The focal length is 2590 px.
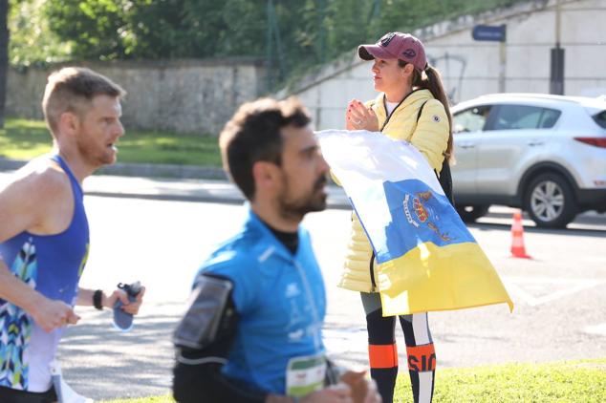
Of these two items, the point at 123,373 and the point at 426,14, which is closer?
the point at 123,373

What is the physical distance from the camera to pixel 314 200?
612cm

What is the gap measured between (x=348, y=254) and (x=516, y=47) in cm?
3634

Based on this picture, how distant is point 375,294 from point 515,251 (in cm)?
1522

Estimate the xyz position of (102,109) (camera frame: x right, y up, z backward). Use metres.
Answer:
(-0.60, 0.28, -7.76)

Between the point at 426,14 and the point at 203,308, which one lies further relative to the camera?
the point at 426,14

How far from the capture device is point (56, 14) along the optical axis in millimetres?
72500

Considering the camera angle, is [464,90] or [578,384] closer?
[578,384]

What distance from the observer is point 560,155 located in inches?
1264

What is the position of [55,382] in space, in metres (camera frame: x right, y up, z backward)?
(-0.73, -0.54, -7.68)

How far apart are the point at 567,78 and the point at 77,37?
27.4 m

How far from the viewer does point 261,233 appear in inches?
241

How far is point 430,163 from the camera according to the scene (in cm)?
1127

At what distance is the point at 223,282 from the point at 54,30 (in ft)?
221

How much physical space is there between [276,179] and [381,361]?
549 centimetres

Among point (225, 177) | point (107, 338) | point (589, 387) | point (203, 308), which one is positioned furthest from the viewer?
point (225, 177)

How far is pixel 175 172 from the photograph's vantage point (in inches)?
1957

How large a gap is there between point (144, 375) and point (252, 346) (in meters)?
9.54

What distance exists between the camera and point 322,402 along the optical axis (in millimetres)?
5988

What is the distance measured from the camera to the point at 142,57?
69.3 metres

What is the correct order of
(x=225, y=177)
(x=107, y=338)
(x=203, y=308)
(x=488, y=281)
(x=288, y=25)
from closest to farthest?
1. (x=203, y=308)
2. (x=488, y=281)
3. (x=107, y=338)
4. (x=225, y=177)
5. (x=288, y=25)

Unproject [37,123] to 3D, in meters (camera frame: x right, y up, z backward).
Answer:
(-7.55, 2.22, -73.81)

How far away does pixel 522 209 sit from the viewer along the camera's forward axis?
111 ft
